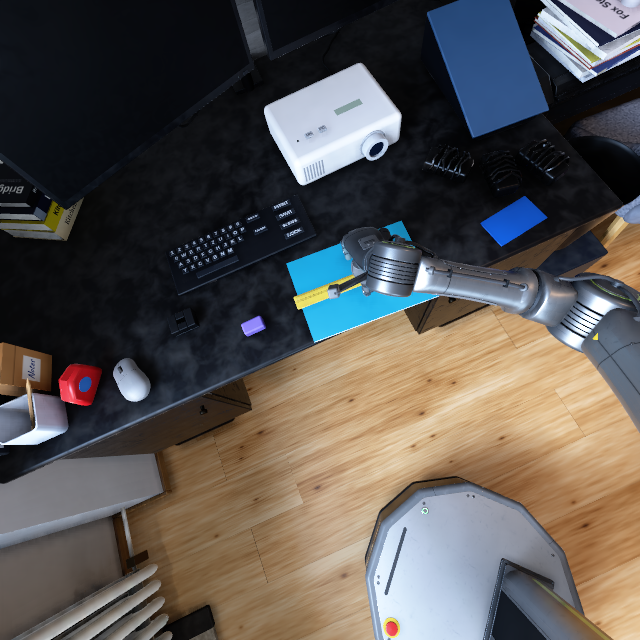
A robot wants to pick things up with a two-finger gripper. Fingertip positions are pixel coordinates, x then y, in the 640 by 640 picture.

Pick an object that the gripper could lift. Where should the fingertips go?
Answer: [[70, 404], [80, 362]]

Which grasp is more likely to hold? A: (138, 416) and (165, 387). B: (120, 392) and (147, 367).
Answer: B

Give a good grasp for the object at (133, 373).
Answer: [[127, 401], [142, 362]]

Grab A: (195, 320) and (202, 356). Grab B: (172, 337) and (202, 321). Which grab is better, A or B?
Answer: B

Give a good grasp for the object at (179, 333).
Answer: [[180, 309], [187, 338]]

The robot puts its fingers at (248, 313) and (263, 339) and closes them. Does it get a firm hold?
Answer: Yes

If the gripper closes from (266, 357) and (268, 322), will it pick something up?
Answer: No

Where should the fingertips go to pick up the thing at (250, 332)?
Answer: [[250, 317], [258, 336]]

